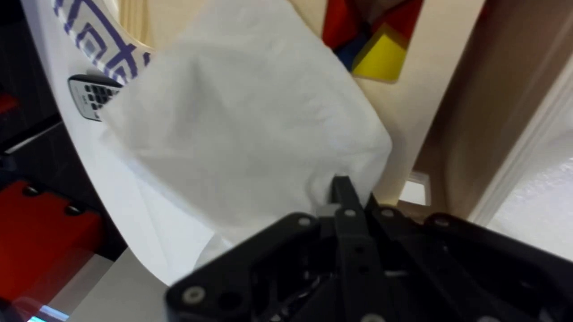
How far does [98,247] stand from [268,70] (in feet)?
7.517

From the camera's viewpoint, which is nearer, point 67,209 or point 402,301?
point 402,301

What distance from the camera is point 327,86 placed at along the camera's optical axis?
0.516 ft

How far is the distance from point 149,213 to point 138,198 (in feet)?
0.093

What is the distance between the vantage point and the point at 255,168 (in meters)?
0.167

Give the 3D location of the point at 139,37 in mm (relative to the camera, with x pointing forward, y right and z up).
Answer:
(296, -135, 112)

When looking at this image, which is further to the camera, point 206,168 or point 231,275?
point 206,168

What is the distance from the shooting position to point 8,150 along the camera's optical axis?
0.386 metres

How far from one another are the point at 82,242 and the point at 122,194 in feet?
5.715

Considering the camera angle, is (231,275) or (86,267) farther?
(86,267)

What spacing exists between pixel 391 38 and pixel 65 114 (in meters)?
0.401

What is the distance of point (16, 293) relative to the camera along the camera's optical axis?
5.141 feet

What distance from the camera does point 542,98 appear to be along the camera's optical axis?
0.385 feet

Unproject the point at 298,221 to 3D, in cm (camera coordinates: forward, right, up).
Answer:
(11.9, 0.3, -2.2)

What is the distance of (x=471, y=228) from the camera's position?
4.55 inches

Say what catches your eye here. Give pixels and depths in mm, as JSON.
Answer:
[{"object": "napkin", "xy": [250, 125], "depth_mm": 167}, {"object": "shape sorter", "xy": [433, 57], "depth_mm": 126}, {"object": "remote control", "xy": [91, 95], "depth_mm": 338}, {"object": "white table", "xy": [105, 172], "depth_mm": 445}]

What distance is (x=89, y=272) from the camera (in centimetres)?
193.1

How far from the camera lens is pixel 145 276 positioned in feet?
5.189
